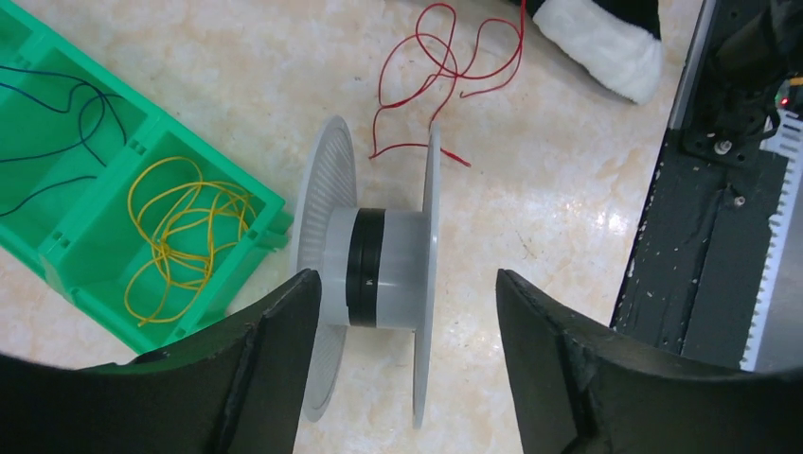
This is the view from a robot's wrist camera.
The green tray at pixel 71,235 is located 29.9 centimeters from the end effector's fingertips.
The spool at pixel 369,246 is located 10.1 centimeters from the end effector's fingertips.
